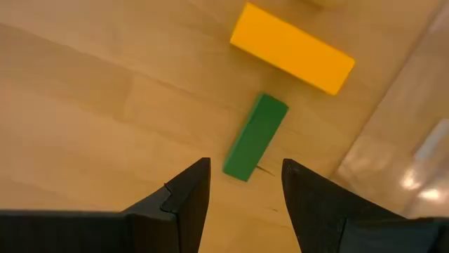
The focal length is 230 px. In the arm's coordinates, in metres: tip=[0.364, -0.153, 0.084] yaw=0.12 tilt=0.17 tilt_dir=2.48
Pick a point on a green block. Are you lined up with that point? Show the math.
Green block: at (255, 136)
Where the gripper would land: (251, 126)
Gap right in the picture ≈ 0.005 m
Gap up in the picture ≈ -0.010 m
Picture right, in the arm's axes = (cos(yaw), sin(yaw)) = (cos(0.12), sin(0.12)) = (0.993, 0.120)
Picture up, in the arm's axes = (-sin(yaw), cos(yaw)) = (-0.120, 0.993)
Move = gap right · picture right + gap up · picture up = 0.005 · (0.993, 0.120) + (-0.010) · (-0.120, 0.993) = (0.006, -0.009) m
Goal = tip + move = (0.364, -0.153) + (0.006, -0.009) = (0.370, -0.162) m
Length of the move = √(0.006² + (-0.009)²) = 0.011 m
Lined up (within 0.02 m)? 0.011 < 0.02, so yes
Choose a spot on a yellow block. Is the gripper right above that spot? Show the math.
Yellow block: at (292, 48)
Where the gripper would land: (251, 126)
Gap right in the picture ≈ 0.032 m
Gap up in the picture ≈ 0.065 m
Picture right, in the arm's axes = (cos(yaw), sin(yaw)) = (cos(0.12), sin(0.12)) = (0.993, 0.120)
Picture up, in the arm's axes = (-sin(yaw), cos(yaw)) = (-0.120, 0.993)
Move = gap right · picture right + gap up · picture up = 0.032 · (0.993, 0.120) + 0.065 · (-0.120, 0.993) = (0.024, 0.068) m
Goal = tip + move = (0.364, -0.153) + (0.024, 0.068) = (0.388, -0.085) m
Length of the move = √(0.024² + 0.068²) = 0.072 m
Lined up (within 0.02 m)? 0.072 ≥ 0.02, so no
